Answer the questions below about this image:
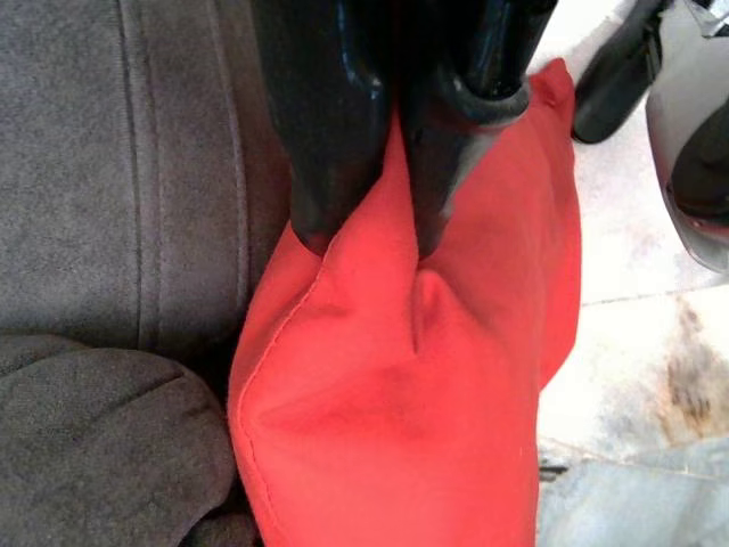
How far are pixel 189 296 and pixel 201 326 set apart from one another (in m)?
0.013

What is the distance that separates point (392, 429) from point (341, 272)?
0.035m

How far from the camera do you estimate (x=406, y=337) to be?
0.268 ft

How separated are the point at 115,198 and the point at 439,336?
4.43 inches

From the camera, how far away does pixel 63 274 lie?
0.137 metres

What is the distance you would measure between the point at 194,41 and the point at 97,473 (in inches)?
5.83

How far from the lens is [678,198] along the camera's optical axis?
0.876 ft

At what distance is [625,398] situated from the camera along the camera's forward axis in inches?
26.08

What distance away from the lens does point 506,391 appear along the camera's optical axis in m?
0.108

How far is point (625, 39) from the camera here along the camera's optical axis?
481 mm

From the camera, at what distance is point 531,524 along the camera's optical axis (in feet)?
0.399

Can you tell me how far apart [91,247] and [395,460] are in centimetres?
11.4

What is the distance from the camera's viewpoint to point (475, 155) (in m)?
0.064

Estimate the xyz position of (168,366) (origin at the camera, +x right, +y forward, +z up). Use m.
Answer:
(-0.059, 0.132, -0.028)

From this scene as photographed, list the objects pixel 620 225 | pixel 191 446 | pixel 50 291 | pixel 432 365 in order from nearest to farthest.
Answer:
pixel 432 365 → pixel 191 446 → pixel 50 291 → pixel 620 225

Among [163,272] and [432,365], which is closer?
[432,365]

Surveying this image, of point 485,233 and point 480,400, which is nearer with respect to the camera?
point 480,400

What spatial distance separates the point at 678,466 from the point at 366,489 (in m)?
0.830

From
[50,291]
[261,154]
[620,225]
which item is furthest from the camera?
[620,225]

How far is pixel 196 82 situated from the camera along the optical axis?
0.167 metres

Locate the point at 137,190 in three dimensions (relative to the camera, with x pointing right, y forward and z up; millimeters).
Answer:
(-75, 147, 27)

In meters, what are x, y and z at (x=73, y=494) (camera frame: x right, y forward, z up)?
(-0.061, 0.093, -0.046)

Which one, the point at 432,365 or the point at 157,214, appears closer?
the point at 432,365
